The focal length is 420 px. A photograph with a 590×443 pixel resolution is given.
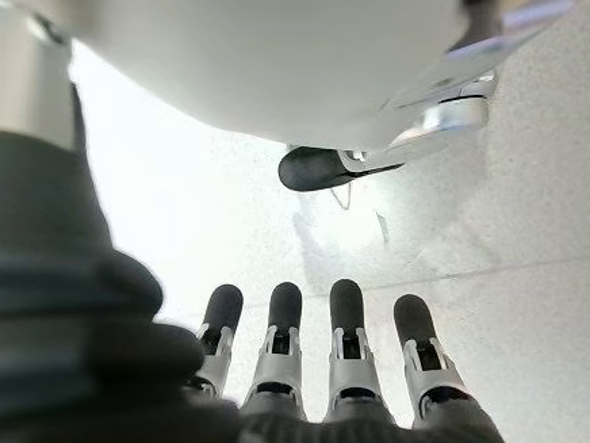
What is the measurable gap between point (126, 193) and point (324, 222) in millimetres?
310

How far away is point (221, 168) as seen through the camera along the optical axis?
652mm

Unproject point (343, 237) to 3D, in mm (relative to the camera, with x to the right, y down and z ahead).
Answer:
(75, 25, 658)

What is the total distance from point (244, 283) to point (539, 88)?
523 millimetres

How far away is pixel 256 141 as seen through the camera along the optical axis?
64.2 centimetres

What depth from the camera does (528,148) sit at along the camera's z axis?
62.5 centimetres

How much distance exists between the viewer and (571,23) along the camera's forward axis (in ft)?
1.964

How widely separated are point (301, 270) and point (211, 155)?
0.743 feet

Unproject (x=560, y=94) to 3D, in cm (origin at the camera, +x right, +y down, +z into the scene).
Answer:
(38.1, -18.3, 61.3)

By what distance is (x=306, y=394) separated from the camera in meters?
0.694

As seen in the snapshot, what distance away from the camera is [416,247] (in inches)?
25.75

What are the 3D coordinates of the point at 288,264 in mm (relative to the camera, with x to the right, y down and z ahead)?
(-10, 68, 668)

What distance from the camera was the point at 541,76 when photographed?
61.1 cm

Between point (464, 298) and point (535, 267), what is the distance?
0.371 ft

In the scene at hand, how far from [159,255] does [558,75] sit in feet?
2.127

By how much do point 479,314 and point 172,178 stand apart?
521mm

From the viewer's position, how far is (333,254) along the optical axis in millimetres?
662

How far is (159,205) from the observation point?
2.181 ft
